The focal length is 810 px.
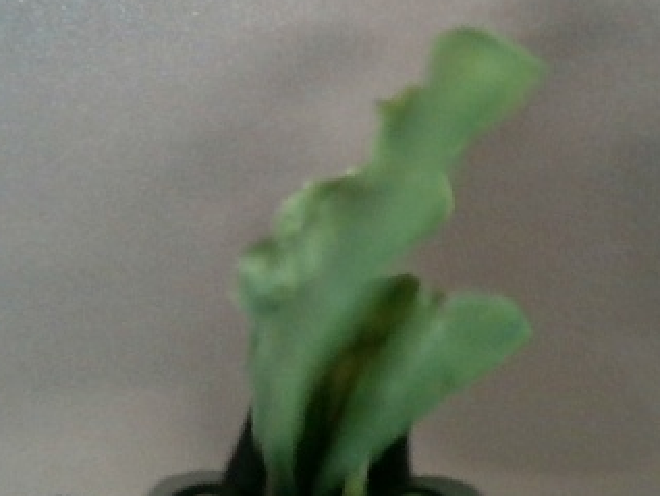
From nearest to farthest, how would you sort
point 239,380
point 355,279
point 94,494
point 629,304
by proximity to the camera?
point 355,279, point 629,304, point 239,380, point 94,494

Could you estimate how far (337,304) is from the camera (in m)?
0.14

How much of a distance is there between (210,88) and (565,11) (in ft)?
0.28

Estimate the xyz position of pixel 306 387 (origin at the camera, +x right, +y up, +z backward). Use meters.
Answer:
(-0.004, -0.023, -0.140)

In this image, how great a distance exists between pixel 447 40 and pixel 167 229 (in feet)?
0.28

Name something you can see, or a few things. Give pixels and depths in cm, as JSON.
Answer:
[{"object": "lettuce", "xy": [364, 333], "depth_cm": 14.3}]

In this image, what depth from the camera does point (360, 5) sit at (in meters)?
0.18

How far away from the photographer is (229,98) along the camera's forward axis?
190 millimetres

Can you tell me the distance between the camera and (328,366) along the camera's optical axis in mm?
141

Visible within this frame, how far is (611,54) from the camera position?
17.6cm

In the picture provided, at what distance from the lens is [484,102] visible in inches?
6.92

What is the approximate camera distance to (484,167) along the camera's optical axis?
190 millimetres

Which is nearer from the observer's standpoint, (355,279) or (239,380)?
(355,279)

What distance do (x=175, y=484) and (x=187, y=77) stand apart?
9.7 centimetres

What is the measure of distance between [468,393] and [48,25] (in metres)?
0.14

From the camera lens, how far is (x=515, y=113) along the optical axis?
7.21 inches

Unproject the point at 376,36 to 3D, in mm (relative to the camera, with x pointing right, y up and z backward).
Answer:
(11, 48, -180)

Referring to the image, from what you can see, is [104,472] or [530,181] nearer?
[530,181]
